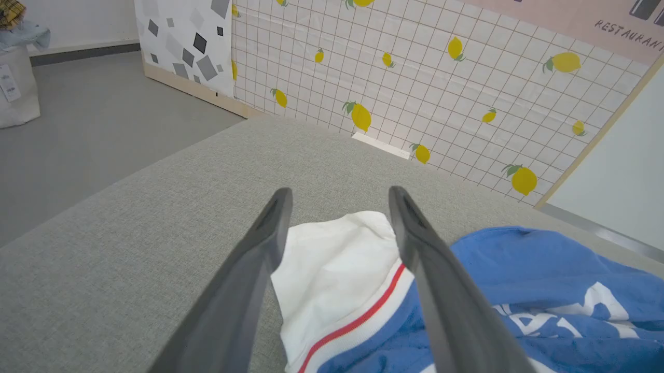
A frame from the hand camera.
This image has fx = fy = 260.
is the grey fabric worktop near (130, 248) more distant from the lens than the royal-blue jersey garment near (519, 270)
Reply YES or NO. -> NO
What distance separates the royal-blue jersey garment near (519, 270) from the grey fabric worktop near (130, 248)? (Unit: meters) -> Around 0.365 m, point to point.
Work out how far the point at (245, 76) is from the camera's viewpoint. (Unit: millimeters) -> 1053 mm, roughly.
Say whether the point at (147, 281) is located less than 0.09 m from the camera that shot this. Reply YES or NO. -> NO
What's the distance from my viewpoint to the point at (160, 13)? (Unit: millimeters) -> Close to 1051 mm.
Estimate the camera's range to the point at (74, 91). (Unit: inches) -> 42.9 in.
